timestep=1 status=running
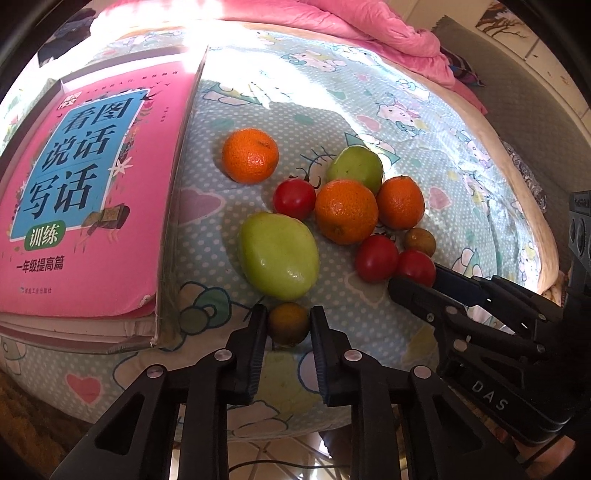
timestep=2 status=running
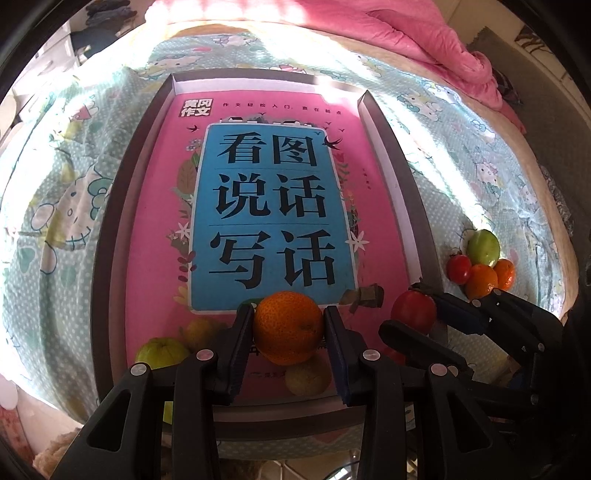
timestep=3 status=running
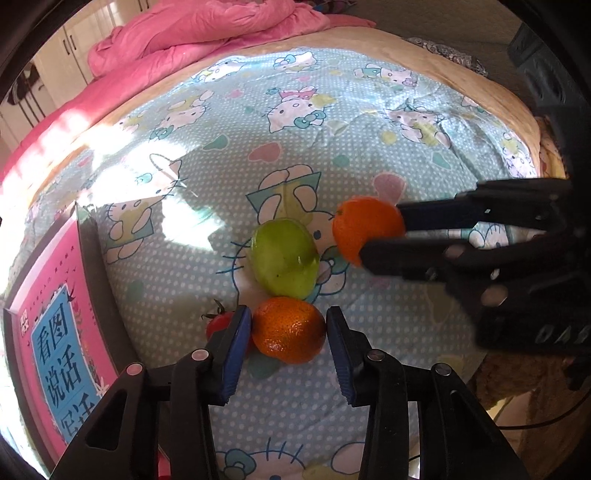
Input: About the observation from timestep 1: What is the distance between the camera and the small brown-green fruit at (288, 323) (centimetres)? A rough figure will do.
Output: About 11 cm.
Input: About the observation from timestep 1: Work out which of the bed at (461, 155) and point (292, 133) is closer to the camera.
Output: That's point (292, 133).
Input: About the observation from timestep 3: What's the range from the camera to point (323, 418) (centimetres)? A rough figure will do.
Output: 11 cm from the camera.
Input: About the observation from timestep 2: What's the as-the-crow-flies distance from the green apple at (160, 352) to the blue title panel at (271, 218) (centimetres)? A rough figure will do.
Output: It comes to 11 cm.
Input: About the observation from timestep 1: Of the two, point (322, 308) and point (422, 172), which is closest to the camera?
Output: Point (322, 308), by the look of it.
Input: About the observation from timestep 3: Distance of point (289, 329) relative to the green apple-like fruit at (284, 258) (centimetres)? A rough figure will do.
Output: Close to 4 cm.
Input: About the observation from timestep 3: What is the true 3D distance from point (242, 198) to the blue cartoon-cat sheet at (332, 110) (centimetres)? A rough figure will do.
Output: Close to 16 cm.
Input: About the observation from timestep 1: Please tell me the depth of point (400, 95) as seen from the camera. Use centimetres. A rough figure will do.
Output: I'd estimate 31 cm.
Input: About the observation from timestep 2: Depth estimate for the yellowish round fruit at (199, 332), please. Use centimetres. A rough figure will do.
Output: 11 cm or so.
